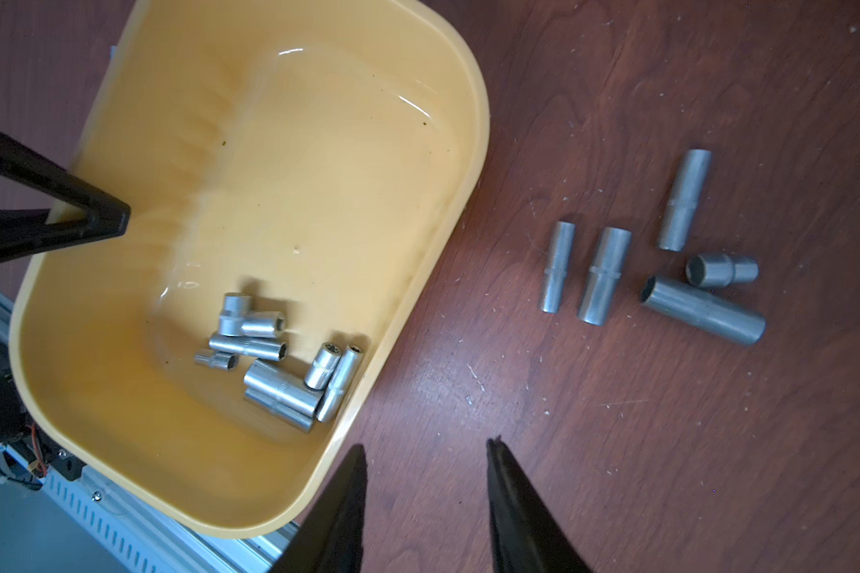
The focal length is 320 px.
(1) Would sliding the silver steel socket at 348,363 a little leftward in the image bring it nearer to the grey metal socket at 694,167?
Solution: no
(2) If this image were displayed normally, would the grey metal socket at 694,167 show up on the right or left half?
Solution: right
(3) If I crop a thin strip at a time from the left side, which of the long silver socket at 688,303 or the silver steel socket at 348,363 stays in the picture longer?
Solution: the long silver socket
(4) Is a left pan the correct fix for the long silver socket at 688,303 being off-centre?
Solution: no
